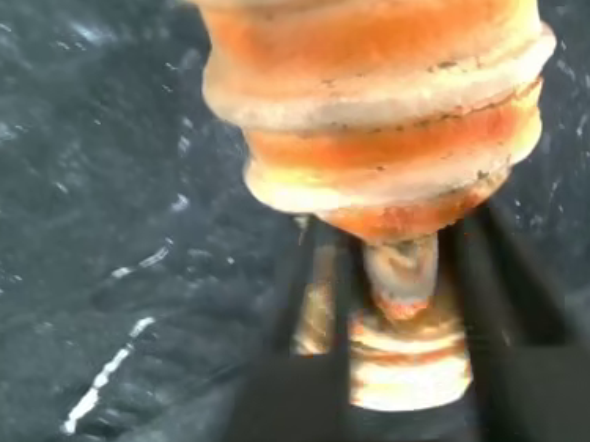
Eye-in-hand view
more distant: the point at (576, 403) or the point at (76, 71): the point at (76, 71)
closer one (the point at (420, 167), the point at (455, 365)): the point at (420, 167)
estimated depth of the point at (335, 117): 2.9 in
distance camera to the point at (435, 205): 3.4 in
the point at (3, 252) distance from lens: 5.4 in
